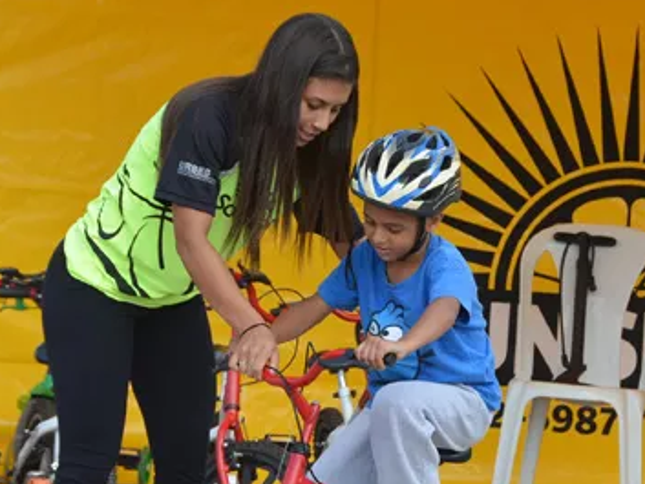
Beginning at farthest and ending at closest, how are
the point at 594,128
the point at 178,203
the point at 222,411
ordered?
the point at 594,128
the point at 222,411
the point at 178,203

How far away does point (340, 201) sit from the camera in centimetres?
756

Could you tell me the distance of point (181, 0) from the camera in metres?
12.7

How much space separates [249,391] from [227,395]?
249 cm

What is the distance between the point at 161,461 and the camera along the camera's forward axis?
790cm

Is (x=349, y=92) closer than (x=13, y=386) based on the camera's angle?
Yes

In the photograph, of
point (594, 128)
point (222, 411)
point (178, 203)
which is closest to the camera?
point (178, 203)

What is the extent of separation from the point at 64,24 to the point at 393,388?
5.67 meters

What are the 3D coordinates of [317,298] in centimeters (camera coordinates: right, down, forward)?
(-1, 13, 757)

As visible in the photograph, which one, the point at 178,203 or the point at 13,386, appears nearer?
the point at 178,203

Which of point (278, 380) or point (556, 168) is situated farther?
point (556, 168)

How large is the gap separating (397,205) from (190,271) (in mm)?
523

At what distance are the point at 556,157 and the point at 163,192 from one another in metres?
5.62

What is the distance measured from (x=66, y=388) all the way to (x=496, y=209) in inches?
209

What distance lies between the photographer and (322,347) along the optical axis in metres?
12.9

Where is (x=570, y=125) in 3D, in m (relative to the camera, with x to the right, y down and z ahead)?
(0.97, -0.45, 12.59)

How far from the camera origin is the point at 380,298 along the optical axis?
7557 millimetres

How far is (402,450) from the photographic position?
7.32 meters

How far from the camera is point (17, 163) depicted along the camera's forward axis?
12.9m

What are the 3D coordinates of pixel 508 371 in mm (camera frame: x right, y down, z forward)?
(730, 508, 12665)

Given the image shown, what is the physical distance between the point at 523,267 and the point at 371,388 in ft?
14.4

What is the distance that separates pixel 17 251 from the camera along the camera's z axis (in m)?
12.9

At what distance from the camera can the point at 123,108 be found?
12837mm
